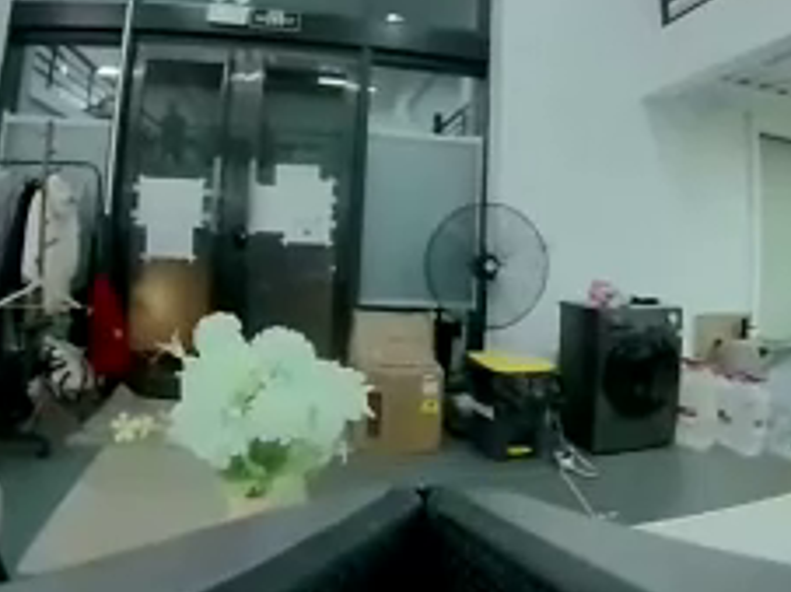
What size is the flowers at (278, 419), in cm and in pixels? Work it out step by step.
Physical span ≈ 14.7 cm
Edges: (188, 355), (336, 460)
Span in pixels = √((336 − 188)² + (460 − 355)²) = 181 px
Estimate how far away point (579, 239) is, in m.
3.953
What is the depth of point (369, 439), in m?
2.894
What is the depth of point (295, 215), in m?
3.760
